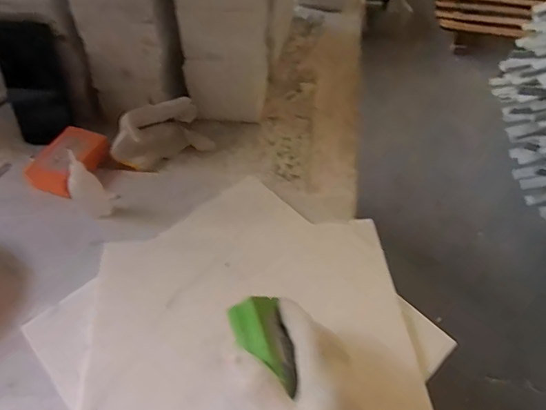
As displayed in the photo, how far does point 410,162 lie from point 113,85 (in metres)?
1.412

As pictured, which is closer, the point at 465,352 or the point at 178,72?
the point at 178,72

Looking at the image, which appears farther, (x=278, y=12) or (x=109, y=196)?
(x=278, y=12)

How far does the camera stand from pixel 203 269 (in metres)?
0.477

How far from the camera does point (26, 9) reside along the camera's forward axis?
54.8 cm

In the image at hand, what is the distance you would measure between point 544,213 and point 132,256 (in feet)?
4.687

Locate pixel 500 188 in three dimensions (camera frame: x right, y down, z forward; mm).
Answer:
(813, -60, 1578)

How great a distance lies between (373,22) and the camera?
225.9 cm

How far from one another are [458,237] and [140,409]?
54.00 inches

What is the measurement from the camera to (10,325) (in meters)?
0.451

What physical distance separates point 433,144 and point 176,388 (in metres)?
1.649

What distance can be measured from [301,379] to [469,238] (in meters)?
1.362

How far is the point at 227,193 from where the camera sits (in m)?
0.560

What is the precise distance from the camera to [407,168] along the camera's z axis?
69.81 inches

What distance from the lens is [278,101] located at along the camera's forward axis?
698 mm

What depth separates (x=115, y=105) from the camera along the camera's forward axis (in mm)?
635

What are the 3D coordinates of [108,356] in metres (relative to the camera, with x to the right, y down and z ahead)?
(-0.157, 0.144, 0.421)

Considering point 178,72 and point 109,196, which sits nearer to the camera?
point 109,196

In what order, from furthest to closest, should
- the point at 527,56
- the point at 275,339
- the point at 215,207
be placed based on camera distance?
the point at 527,56 > the point at 215,207 > the point at 275,339

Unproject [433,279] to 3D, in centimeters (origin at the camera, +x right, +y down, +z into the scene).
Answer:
(54.3, 25.1, 149.3)

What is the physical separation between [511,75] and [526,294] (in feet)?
2.838

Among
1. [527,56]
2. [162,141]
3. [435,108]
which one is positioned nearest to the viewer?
[162,141]

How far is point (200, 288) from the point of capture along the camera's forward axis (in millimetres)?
462
